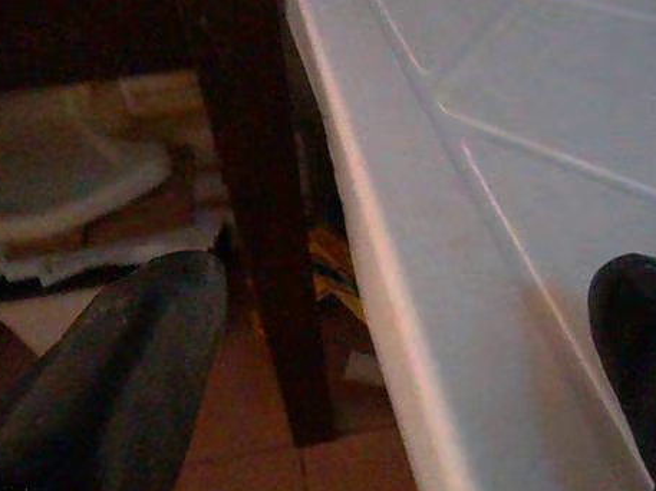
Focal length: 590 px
So which is further, the surface at x=495, y=330 or the surface at x=257, y=56? Reply in plain English.

For the surface at x=495, y=330 versus the surface at x=257, y=56, the deeper object is the surface at x=257, y=56.

Are the camera and the surface at x=276, y=342 more than 29 centimeters apart? Reply YES or NO.

YES

For the surface at x=607, y=421 and the surface at x=299, y=408, which is farther from the camera? Reply in plain English.

Of the surface at x=607, y=421 and the surface at x=299, y=408, the one with the larger depth is the surface at x=299, y=408.

how far away is the surface at x=626, y=361 from the camera in this shot
Reply in plain English.

The distance from the camera to the surface at x=626, y=361 comes out to 8.5 centimeters.

Camera-to-surface at x=371, y=35 range? Reply in plain English.

From the lens, the surface at x=371, y=35 is about 21.3 centimeters away.

